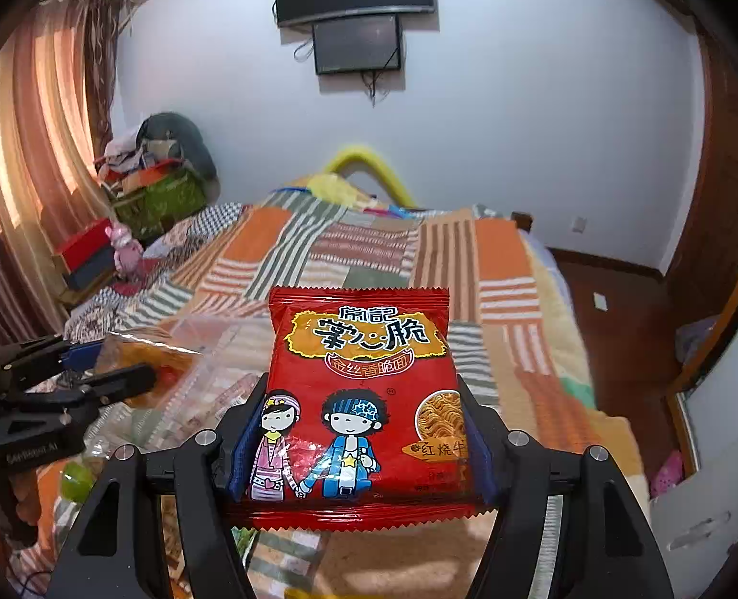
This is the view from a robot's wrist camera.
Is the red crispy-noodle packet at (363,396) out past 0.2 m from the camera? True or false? false
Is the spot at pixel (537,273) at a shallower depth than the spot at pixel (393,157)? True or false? true
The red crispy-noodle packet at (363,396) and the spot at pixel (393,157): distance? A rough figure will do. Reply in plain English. They're about 1.47 m apart.
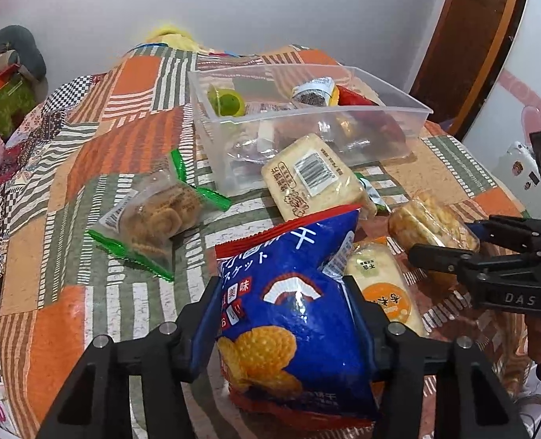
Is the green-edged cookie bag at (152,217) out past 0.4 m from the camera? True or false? false
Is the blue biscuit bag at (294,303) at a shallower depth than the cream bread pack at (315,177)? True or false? true
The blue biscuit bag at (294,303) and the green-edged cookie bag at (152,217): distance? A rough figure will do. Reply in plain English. They're about 0.12 m apart.
